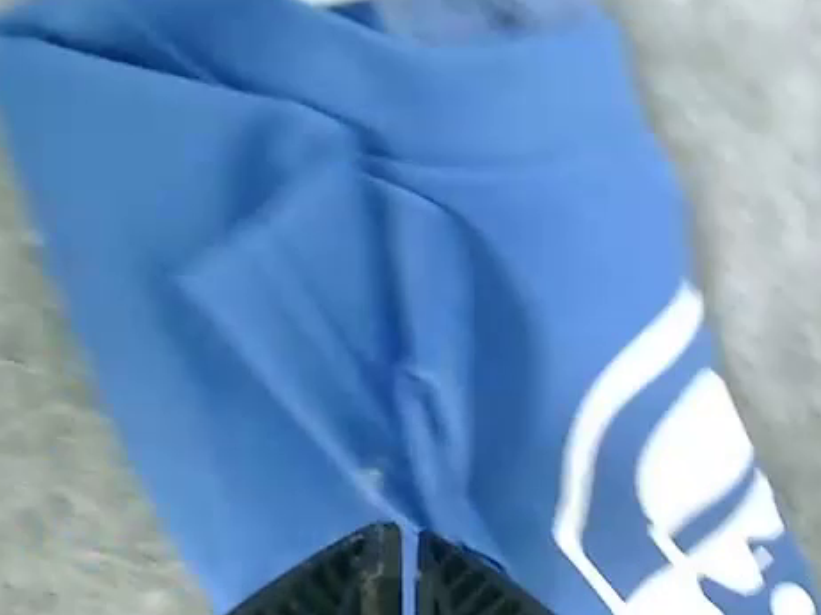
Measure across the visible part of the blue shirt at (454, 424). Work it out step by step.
Physical span ≈ 12.1 cm
Edge pixels: (167, 527), (708, 334)
Apparent span = √((708 − 167)² + (527 − 334)²) = 574 px
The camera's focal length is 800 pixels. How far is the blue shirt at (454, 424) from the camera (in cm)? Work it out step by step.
Distance = focal length × physical span / apparent span = 800 × 12.1 / 574 = 16.9 cm
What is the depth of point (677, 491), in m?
0.178
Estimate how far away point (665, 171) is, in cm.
15.7
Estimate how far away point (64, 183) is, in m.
0.147
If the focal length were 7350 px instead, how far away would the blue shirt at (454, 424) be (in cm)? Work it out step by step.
Distance = focal length × physical span / apparent span = 7350 × 12.1 / 574 = 154.9 cm
